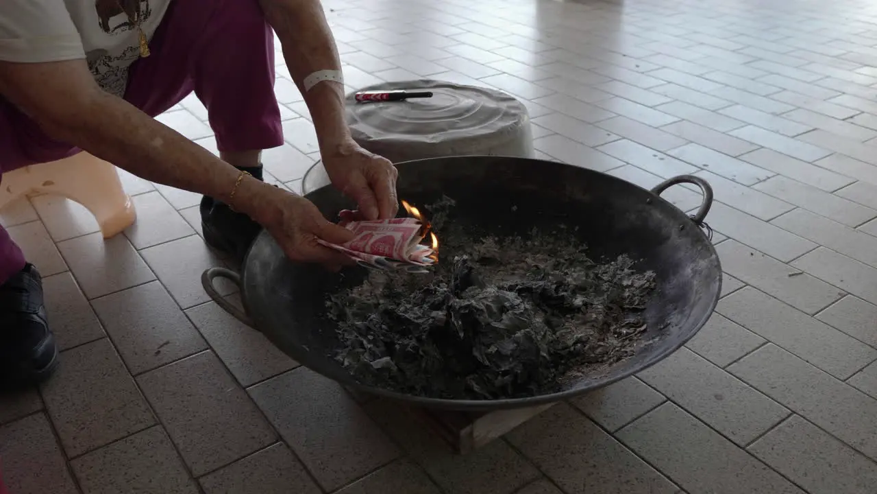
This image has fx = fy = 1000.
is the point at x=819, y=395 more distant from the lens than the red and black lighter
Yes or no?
No
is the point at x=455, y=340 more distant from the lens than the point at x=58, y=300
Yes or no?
No
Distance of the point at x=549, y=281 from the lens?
Approximately 4.7 ft
